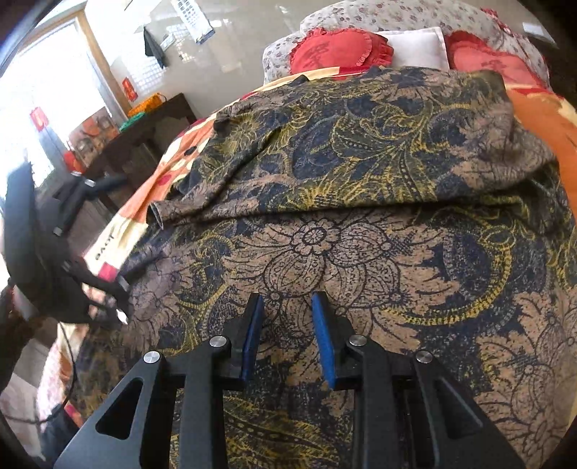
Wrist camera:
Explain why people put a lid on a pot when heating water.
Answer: A lid traps heat and steam so the water boils faster.
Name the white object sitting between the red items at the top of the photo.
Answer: A white pillow
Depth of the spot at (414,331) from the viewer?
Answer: 8.6 cm
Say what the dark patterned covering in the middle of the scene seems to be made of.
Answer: Woven or printed fabric
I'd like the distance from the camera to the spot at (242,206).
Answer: 19.6 cm
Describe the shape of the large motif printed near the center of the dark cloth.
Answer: It is shaped like a flower with rounded petals around a circular center.
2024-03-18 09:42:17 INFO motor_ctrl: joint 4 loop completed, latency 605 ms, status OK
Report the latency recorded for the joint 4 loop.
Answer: 605 ms
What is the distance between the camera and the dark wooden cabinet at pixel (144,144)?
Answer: 177.5 cm
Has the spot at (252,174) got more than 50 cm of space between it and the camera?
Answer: no
